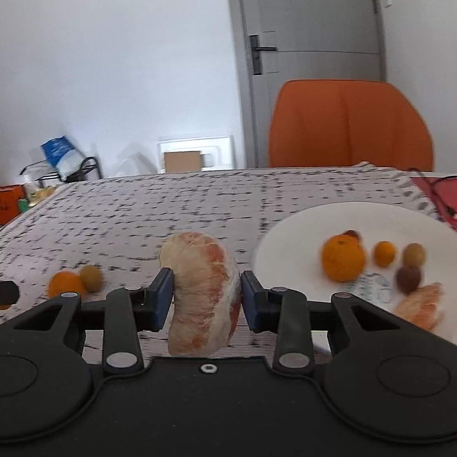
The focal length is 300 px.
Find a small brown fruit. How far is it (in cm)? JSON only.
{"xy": [91, 278], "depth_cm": 26.1}
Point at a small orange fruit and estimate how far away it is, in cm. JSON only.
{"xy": [384, 253], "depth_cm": 23.2}
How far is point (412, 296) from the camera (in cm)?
18.2
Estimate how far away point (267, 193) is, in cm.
42.0
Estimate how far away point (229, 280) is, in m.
0.13
